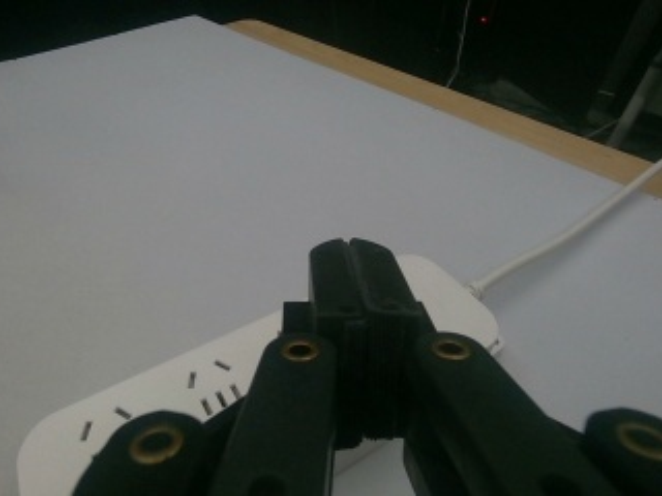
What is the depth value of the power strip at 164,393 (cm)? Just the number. 17.4
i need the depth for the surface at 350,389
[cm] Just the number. 7.8
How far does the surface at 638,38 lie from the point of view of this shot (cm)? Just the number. 124.7
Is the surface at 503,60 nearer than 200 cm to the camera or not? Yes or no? Yes.
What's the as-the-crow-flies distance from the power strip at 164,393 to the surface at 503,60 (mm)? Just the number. 1676
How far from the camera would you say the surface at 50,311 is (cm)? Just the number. 23.6
